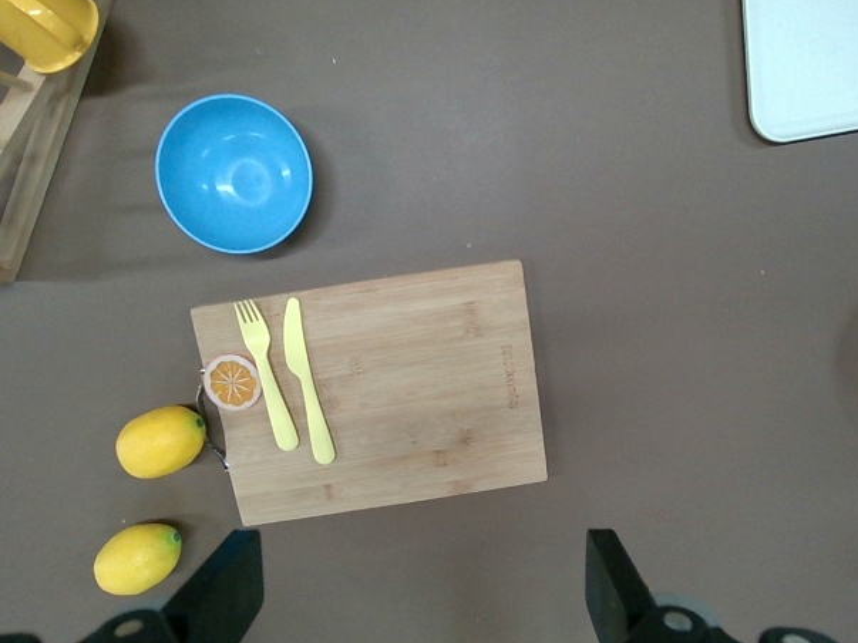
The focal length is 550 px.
> Robot self-check: advance 30 centimetres in gripper direction; still short of the cutting board near (421, 359)?
yep
> I want to know how far the orange near (232, 384) is from the camera. Use cm.
55.0 centimetres
> to point at the cutting board near (421, 359) how must the gripper move in left right and up down
Use cm.
2.9 centimetres left, 0.1 centimetres up
> In the photo, does the orange near (232, 384) appear to the left of the hand?
yep
